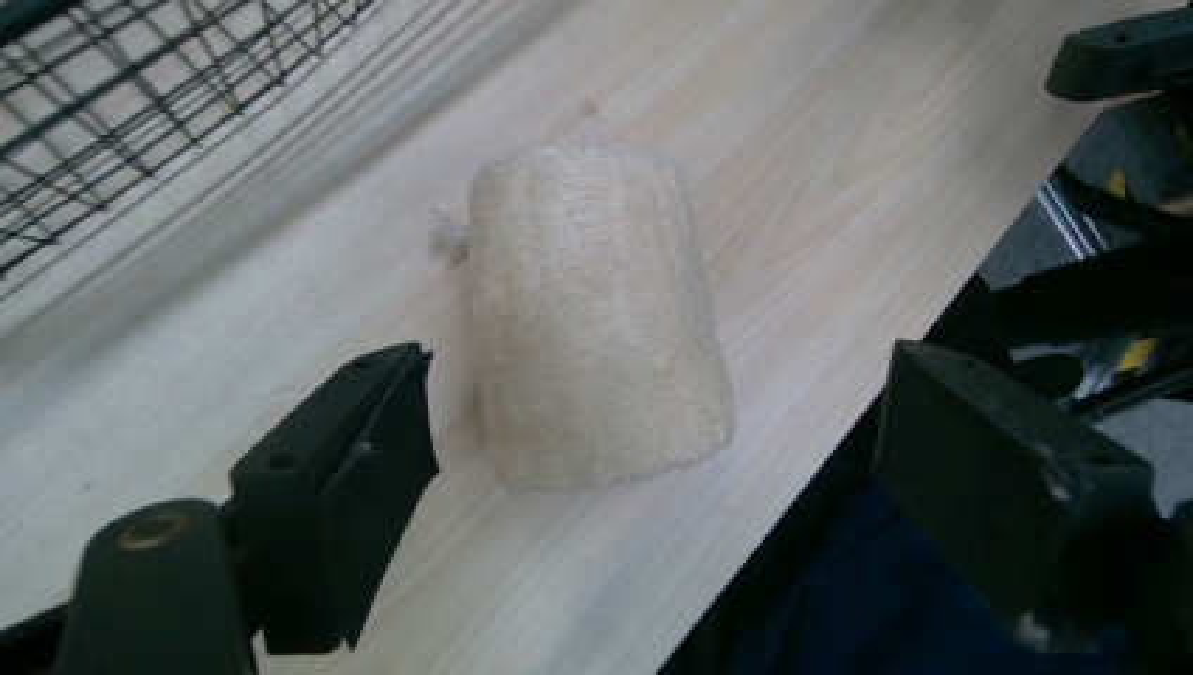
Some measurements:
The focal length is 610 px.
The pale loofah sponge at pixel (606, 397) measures 0.056 m across.
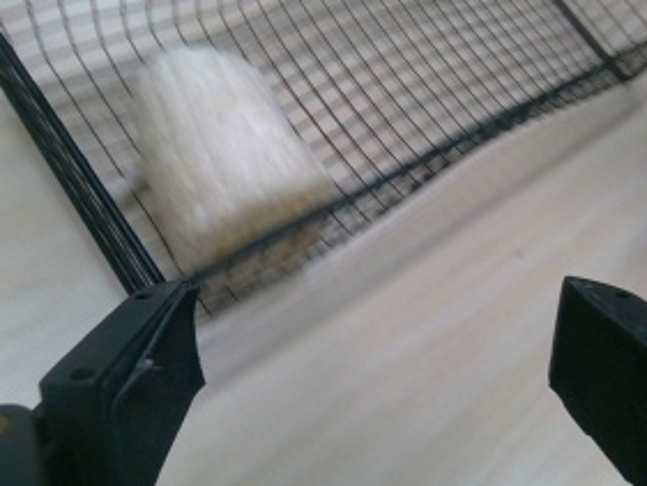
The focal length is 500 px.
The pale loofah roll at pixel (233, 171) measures 0.057 m across.
